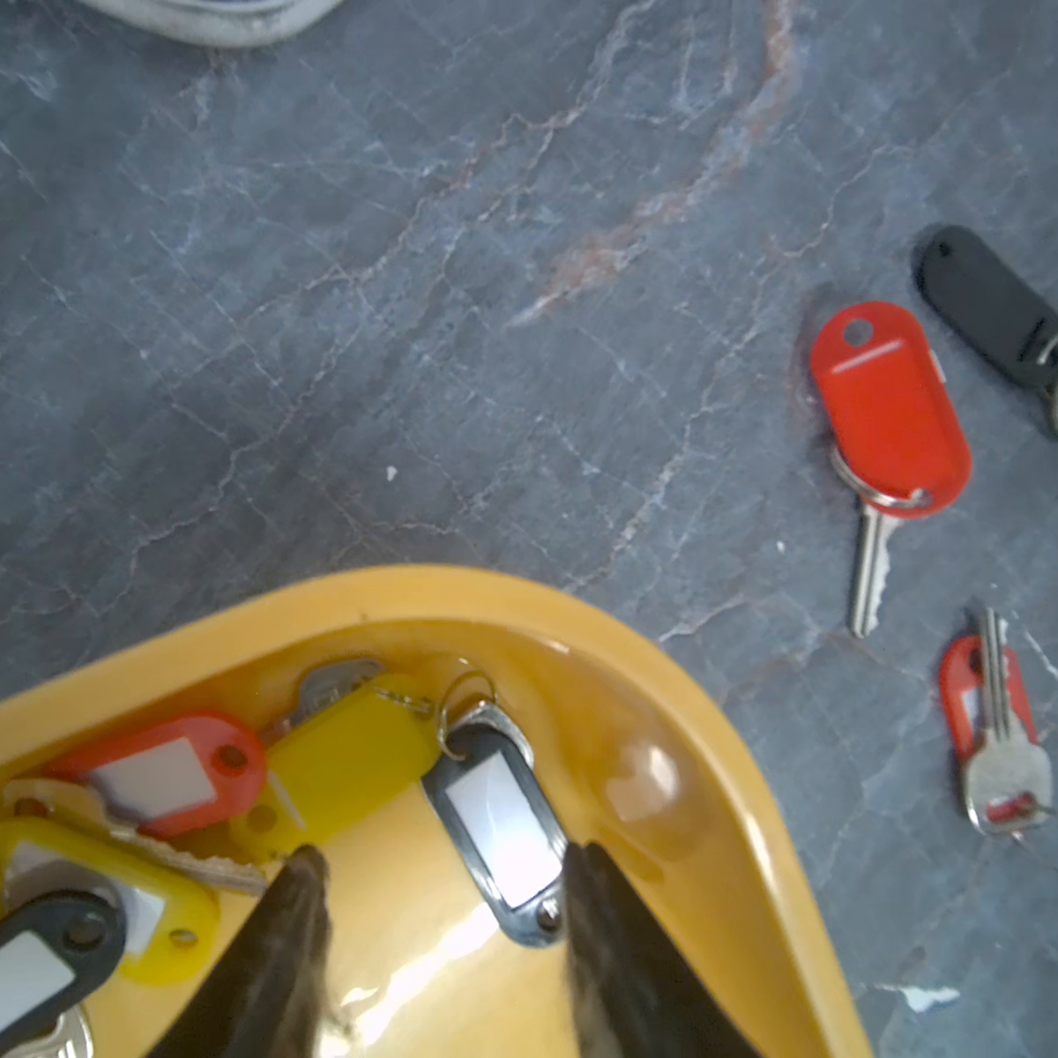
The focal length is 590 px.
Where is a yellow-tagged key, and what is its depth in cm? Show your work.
Pixel: (365, 747)
Edge pixels: (232, 836), (431, 706)
Span in the image = √((431 - 232)² + (836 - 706)²) = 238 px
Actual span ≈ 4.8 cm
Distance from the camera = focal length · actual span / span in the image = 590 · 4.8 / 238 = 11.9 cm
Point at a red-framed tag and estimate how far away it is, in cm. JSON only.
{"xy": [876, 380], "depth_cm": 14.0}
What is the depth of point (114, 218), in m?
0.126
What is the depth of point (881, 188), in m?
0.152
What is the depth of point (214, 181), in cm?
12.8
